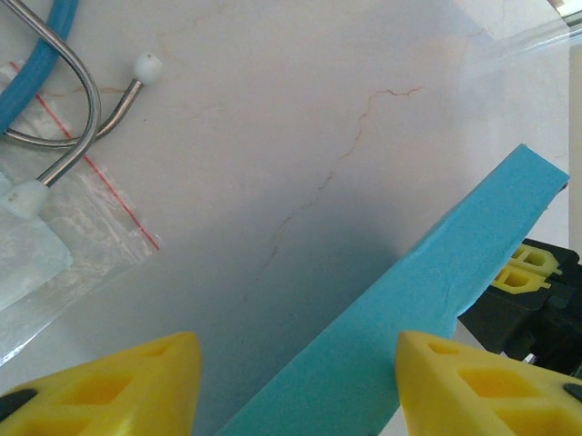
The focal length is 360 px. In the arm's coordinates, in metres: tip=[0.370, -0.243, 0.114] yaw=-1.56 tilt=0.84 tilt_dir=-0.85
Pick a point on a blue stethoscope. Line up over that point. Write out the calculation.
Blue stethoscope: pixel (37, 67)
Where the gripper would land: (297, 350)
Offset right in the image ≈ -0.052 m
Offset up in the image ≈ 0.094 m
Image right, in the arm's axes = (cos(yaw), sin(yaw)) = (cos(-1.56), sin(-1.56)) = (0.011, -1.000)
Image up, in the arm's axes = (-sin(yaw), cos(yaw)) = (1.000, 0.011)
Move = offset right × image right + offset up × image up = -0.052 × (0.011, -1.000) + 0.094 × (1.000, 0.011) = (0.093, 0.053) m
Target = tip + move = (0.370, -0.243) + (0.093, 0.053) = (0.463, -0.190) m
Length of the move = √(0.093² + 0.053²) = 0.107 m
Lined up to begin with (within 0.02 m)? 0.107 ≥ 0.02, so no
